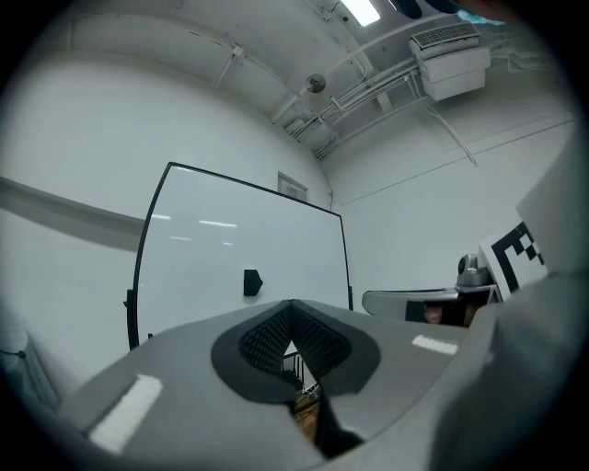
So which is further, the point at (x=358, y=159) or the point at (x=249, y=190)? the point at (x=358, y=159)
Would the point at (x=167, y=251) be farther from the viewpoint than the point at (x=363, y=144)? no
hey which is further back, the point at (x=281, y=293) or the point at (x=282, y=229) the point at (x=282, y=229)
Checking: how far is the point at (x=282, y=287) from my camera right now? 65.7 cm
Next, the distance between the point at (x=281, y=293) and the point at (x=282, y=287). 3.3 cm
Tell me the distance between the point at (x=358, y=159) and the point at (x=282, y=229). 170.3 cm
